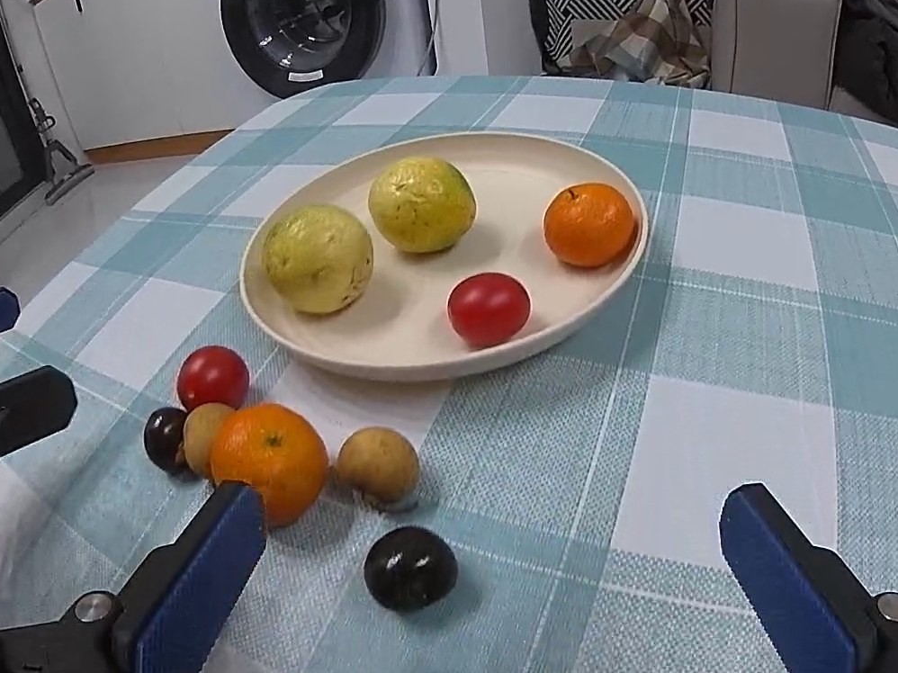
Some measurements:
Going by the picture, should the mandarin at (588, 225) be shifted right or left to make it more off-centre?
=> right
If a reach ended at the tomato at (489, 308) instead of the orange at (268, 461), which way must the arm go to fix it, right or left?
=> left
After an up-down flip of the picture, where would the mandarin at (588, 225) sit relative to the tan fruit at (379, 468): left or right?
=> right
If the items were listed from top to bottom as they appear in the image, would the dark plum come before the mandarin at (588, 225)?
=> no
